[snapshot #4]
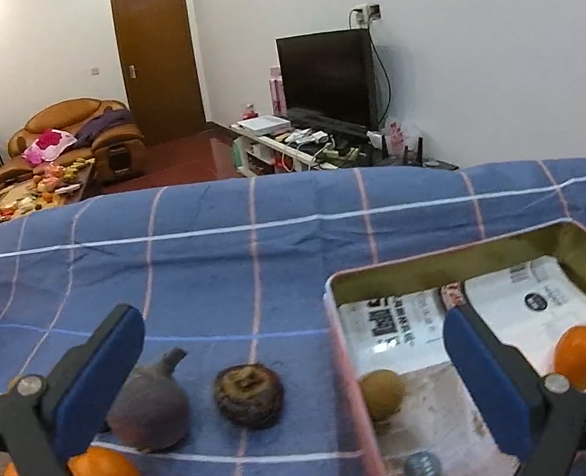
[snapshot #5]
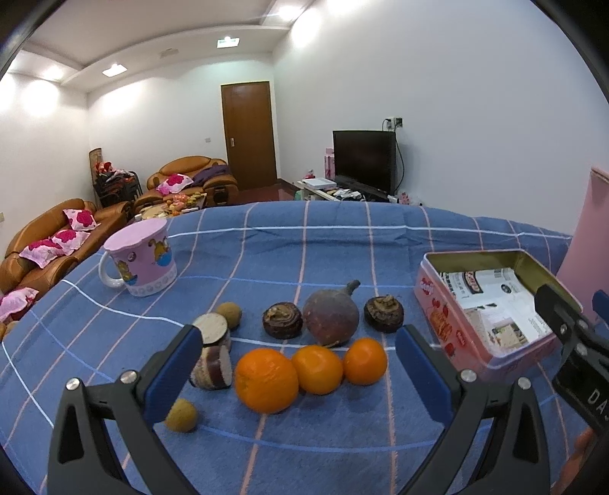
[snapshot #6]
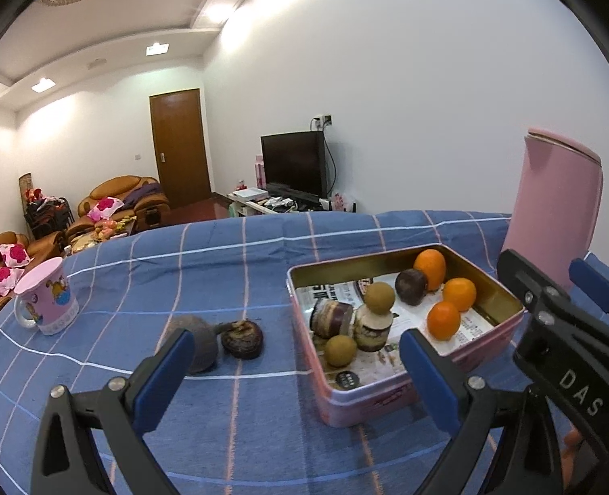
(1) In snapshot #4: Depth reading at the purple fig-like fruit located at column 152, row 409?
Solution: 15.1 centimeters
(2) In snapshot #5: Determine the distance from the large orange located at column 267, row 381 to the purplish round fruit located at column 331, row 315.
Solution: 7.4 centimeters
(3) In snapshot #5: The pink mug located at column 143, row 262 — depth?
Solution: 25.2 centimeters
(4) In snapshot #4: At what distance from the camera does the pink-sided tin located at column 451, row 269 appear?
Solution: 22.8 centimeters
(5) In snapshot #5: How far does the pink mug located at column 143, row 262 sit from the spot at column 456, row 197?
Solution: 144.5 centimeters
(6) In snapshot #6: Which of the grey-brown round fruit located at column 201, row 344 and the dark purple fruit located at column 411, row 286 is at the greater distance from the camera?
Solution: the dark purple fruit
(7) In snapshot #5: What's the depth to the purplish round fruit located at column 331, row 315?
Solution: 17.8 centimeters
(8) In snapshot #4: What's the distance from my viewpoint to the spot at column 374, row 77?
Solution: 150.8 centimeters
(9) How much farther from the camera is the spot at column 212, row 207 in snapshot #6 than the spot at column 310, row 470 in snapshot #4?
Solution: 363.4 centimeters
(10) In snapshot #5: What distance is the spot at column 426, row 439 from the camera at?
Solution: 10.5 centimeters
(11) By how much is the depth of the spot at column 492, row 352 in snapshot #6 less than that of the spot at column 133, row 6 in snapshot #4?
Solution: 308.9 centimeters
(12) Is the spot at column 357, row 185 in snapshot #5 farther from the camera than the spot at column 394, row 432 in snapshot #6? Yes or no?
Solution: yes
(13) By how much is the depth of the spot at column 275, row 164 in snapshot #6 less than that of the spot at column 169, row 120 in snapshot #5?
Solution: 116.3 centimeters
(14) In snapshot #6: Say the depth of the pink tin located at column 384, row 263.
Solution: 27.7 centimeters
